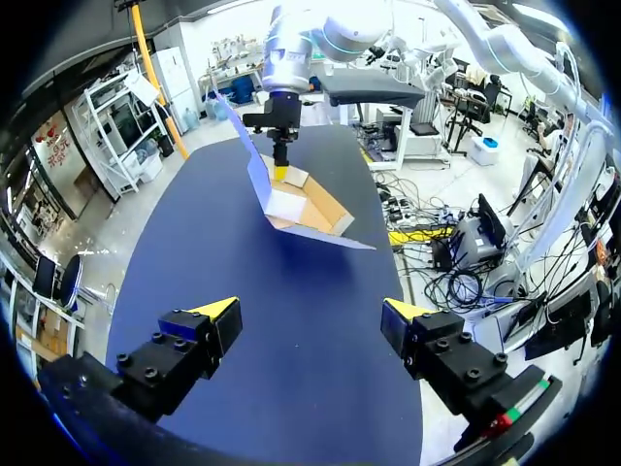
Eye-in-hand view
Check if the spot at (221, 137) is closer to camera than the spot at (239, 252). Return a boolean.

false

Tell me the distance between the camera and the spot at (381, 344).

Roughly 0.26m.

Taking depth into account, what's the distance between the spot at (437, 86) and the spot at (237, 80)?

About 3.76m.

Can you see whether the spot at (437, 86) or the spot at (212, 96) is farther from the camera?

The spot at (212, 96) is farther.

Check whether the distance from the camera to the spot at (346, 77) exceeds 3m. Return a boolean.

false

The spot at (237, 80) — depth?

The depth is 3.22m.

